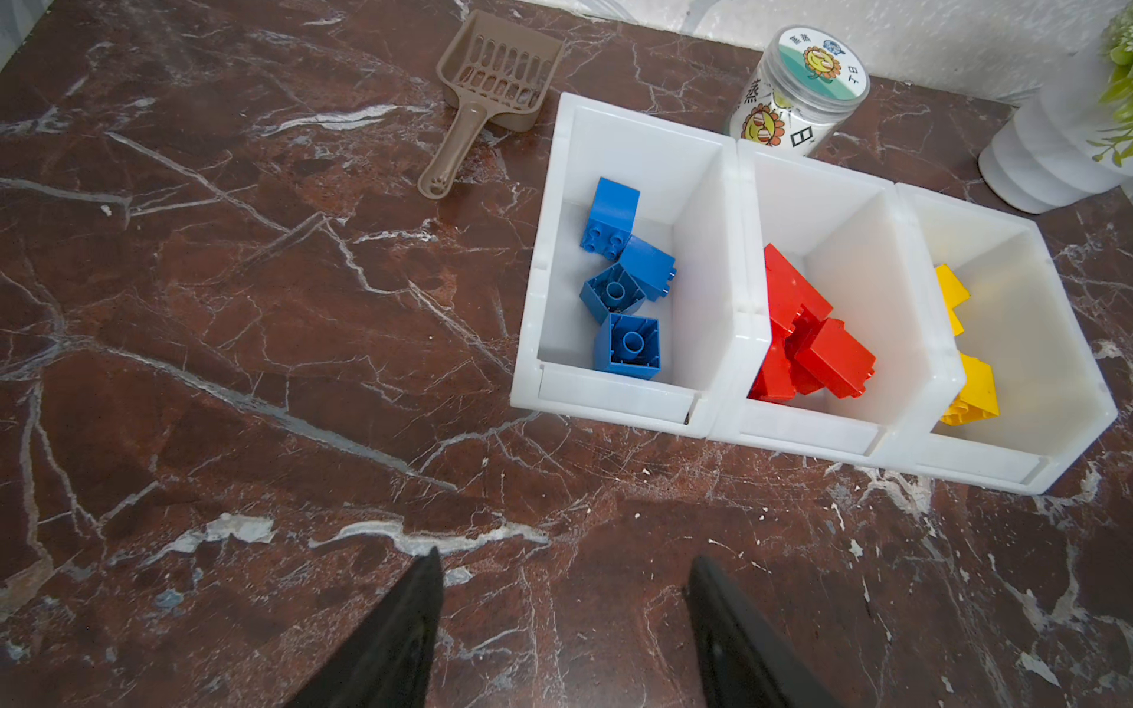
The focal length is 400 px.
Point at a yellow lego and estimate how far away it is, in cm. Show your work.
Position in the image: (973, 406)
Edges: (968, 422), (985, 363)
Size in pixels = √((985 - 968)² + (422 - 363)²) = 61 px
Physical size ≈ 4.3 cm
Depth = focal length · physical size / size in pixels = 400 · 4.3 / 61 = 28.2 cm
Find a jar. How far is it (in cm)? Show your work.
Position in the image: (808, 84)
Edges: (754, 72), (845, 118)
Size in pixels = √((845 - 754)² + (118 - 72)²) = 102 px
Physical size ≈ 7.8 cm
Depth = focal length · physical size / size in pixels = 400 · 7.8 / 102 = 30.6 cm
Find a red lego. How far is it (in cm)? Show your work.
Position in the image: (832, 355)
Edges: (820, 381), (855, 340)
Size in pixels = √((855 - 820)² + (381 - 340)²) = 54 px
Physical size ≈ 3.5 cm
Depth = focal length · physical size / size in pixels = 400 · 3.5 / 54 = 25.9 cm
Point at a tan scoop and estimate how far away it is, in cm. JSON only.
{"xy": [497, 65], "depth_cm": 36.4}
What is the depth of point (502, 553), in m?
0.225
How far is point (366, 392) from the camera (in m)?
0.243
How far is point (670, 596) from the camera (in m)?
0.232
